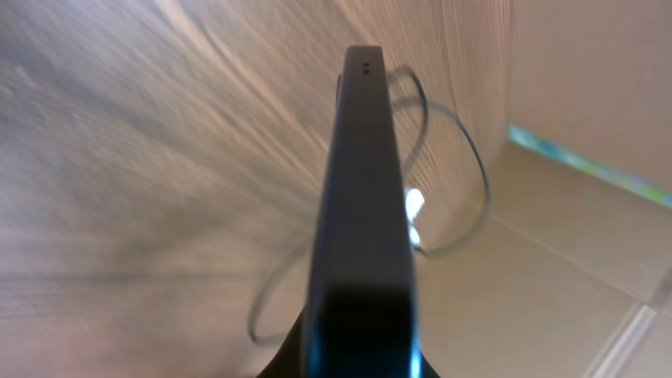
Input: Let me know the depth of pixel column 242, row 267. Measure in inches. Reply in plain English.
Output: The camera sees pixel column 242, row 267 at a depth of 14.8 inches.
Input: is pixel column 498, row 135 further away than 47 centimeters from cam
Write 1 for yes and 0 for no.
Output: 1
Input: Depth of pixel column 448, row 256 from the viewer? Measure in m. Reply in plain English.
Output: The camera is separated from pixel column 448, row 256 by 0.922 meters.
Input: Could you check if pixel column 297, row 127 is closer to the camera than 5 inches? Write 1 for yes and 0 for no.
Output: 0
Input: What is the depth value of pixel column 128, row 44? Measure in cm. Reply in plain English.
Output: The distance between the lens and pixel column 128, row 44 is 19.8 centimeters.
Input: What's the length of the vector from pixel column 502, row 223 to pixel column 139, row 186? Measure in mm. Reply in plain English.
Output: Pixel column 502, row 223 and pixel column 139, row 186 are 883 millimeters apart.
